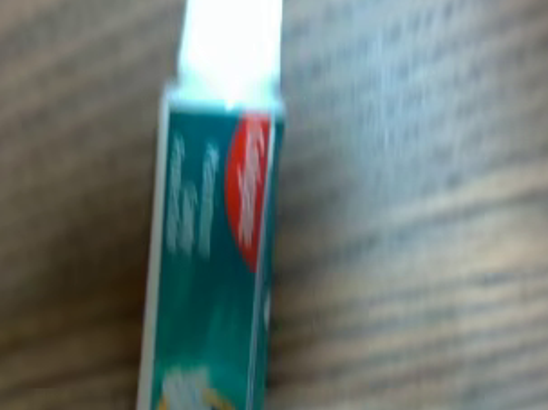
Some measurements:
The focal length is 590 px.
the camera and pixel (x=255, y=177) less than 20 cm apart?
yes
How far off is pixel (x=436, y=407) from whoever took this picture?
about 11.8 cm
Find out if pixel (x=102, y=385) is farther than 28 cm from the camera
no
